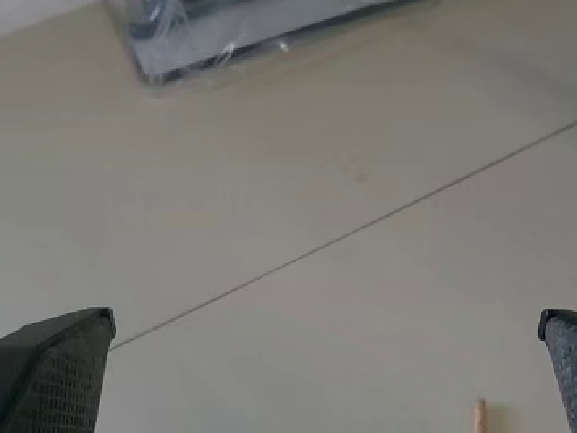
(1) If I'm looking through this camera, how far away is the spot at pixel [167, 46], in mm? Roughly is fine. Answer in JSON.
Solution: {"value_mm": 497}
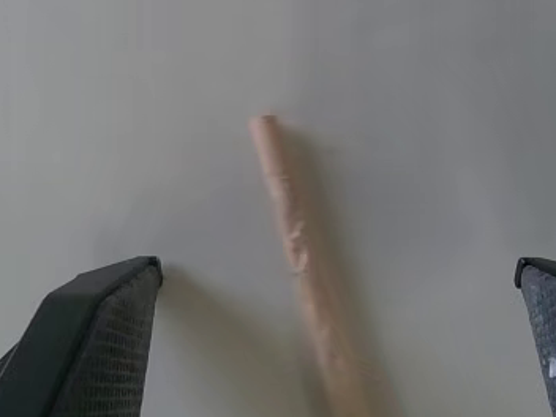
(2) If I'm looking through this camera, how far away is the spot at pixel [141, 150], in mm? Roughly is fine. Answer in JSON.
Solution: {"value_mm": 103}
